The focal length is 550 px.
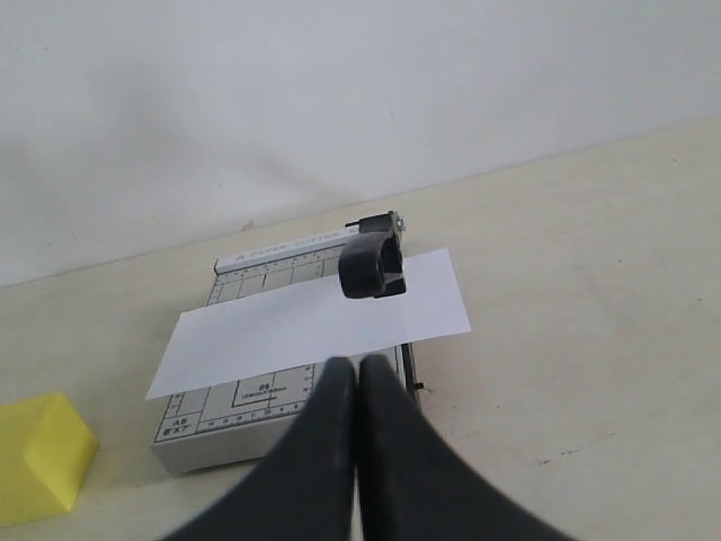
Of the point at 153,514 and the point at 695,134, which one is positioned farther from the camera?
the point at 695,134

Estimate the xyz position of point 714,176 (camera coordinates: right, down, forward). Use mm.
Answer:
(337, -66, 531)

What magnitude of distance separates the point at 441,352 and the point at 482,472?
111 millimetres

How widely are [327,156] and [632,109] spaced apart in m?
0.35

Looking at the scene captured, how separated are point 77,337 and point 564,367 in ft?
1.65

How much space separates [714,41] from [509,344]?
41.8cm

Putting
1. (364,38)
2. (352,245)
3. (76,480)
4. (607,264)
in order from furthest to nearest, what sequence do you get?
(364,38), (607,264), (76,480), (352,245)

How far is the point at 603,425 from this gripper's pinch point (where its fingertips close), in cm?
27.6

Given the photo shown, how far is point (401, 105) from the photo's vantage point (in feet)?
2.04

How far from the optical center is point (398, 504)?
0.217ft

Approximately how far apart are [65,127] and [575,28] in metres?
0.57

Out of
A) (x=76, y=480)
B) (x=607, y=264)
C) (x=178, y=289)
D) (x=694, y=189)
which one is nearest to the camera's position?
(x=76, y=480)

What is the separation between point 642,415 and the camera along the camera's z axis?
33.8cm

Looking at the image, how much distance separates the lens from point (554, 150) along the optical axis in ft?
2.14

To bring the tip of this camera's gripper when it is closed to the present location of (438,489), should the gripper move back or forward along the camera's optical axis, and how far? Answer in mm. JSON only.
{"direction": "back", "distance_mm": 50}

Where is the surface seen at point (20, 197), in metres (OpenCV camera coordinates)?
(-0.418, -0.060, 0.693)

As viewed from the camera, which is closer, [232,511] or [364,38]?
[232,511]

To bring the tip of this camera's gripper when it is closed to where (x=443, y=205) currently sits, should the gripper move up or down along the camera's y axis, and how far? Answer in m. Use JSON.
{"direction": "up", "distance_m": 0.078}

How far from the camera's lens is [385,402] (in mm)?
94

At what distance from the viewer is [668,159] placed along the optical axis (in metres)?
0.58

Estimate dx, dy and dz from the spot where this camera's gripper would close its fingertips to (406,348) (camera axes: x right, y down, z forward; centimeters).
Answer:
(3.4, 4.1, 27.3)

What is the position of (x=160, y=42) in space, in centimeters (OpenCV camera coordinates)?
(-20.7, -21.4, 58.5)

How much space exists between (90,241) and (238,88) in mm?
299

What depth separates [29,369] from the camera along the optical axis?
58.2cm

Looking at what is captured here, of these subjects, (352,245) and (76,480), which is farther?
(76,480)

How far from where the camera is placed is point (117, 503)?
15.61 inches

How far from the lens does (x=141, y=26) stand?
1.892ft
